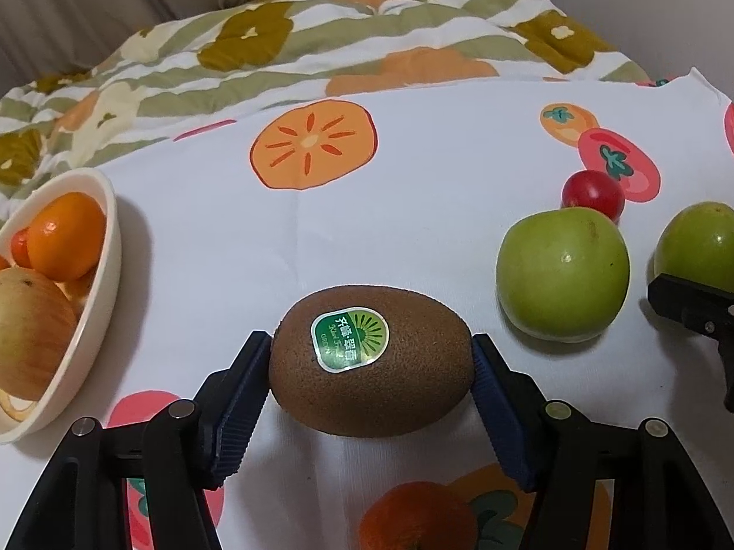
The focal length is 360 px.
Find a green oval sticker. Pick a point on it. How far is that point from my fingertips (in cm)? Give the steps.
Where the fingertips would meet: pixel (370, 340), depth ≈ 13.1 cm
Green oval sticker: pixel (349, 338), depth ≈ 9.3 cm
Forward = object depth - fingertip depth = 9.3 - 13.1 = -3.8 cm
Right of the fingertips ≈ -0.6 cm
Down from the fingertips ≈ -1.0 cm
Straight-line distance = sqrt(forward^2 + right^2 + down^2) = sqrt((-3.8)^2 + (-0.6)^2 + (-1.0)^2) = 4.0 cm
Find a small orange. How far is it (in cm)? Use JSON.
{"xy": [66, 235], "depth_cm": 14.6}
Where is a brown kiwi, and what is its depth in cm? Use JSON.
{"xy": [418, 370], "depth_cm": 9.2}
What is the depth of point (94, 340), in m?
0.13
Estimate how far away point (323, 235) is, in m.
0.18
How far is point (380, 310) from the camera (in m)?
0.10
